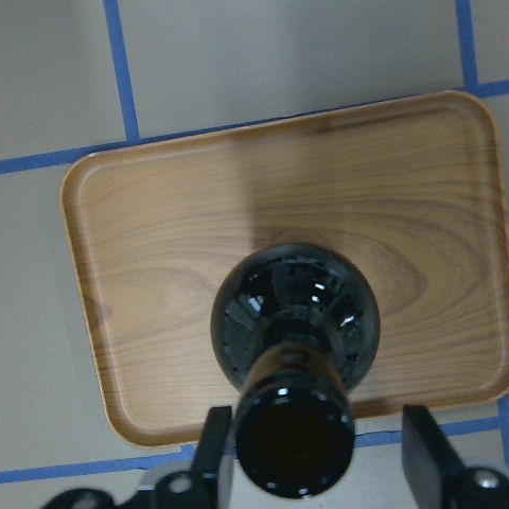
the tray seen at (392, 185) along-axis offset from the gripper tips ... 0.198 m.
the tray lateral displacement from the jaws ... 0.069 m right.
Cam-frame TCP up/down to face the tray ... Up.
